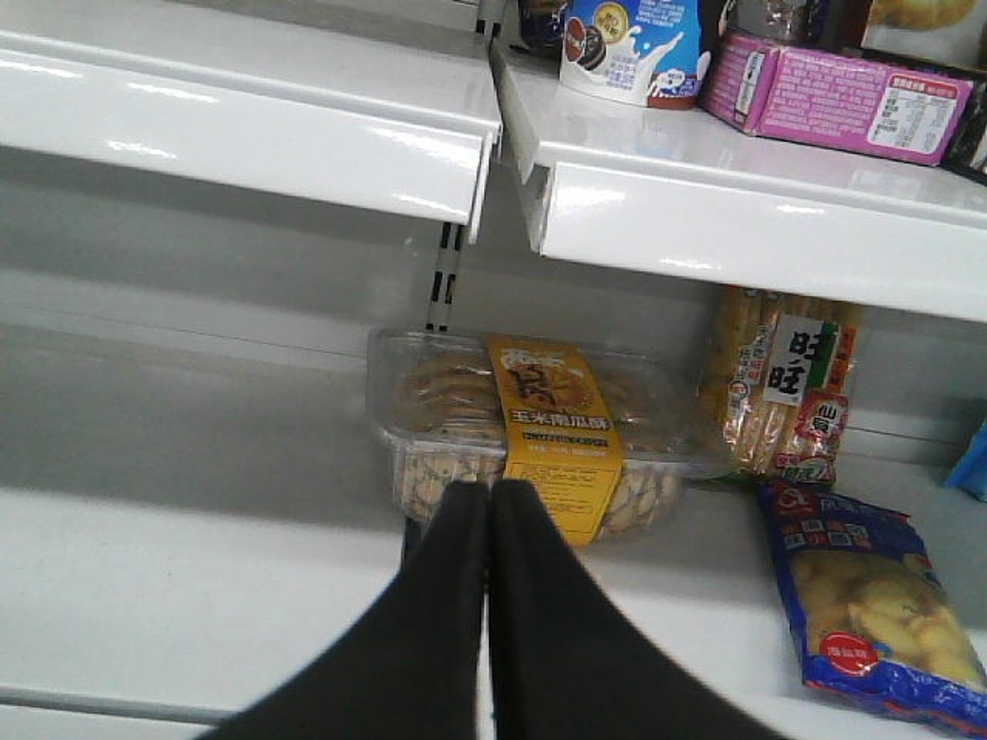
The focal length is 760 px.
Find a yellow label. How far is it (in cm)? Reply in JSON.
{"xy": [563, 443], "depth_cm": 46.7}
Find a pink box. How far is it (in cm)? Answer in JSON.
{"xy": [776, 91], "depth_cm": 30.8}
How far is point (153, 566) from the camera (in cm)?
44.6
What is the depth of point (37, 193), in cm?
59.4
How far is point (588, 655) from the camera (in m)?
0.072
